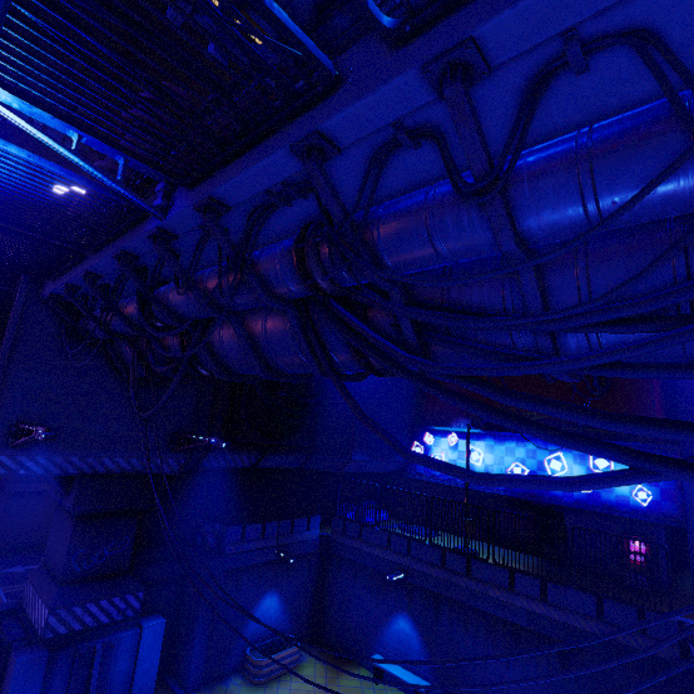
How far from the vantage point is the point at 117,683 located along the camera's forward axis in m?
12.3

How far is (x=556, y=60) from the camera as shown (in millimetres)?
2905

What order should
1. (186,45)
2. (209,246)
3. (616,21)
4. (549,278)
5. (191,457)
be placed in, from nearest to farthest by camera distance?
(616,21), (549,278), (209,246), (191,457), (186,45)

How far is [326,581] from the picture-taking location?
18.6 metres

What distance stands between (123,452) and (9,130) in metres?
85.8

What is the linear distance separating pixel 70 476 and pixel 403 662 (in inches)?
500

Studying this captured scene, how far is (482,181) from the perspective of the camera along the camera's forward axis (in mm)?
3100

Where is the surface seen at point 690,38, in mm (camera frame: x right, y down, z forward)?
(2320, -2093, 2719)

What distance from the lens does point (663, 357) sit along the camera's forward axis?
3944 mm

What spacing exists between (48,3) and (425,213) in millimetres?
3645

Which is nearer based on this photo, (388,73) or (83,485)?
(388,73)

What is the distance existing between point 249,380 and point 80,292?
5375mm

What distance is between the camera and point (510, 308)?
4359 mm

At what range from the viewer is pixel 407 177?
4.44 m

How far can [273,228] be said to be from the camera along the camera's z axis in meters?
5.90

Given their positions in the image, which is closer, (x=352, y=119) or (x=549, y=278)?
(x=352, y=119)

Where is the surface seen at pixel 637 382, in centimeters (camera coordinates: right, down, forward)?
(1307, 158, 1853)

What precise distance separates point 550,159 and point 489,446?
66.6 feet

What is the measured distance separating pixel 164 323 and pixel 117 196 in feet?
10.5

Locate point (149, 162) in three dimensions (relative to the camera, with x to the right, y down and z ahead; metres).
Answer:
(-2.53, -2.37, 5.01)

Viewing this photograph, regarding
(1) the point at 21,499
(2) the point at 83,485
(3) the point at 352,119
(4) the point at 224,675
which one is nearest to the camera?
(3) the point at 352,119

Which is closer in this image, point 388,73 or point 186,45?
point 388,73

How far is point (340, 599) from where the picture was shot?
18.0m
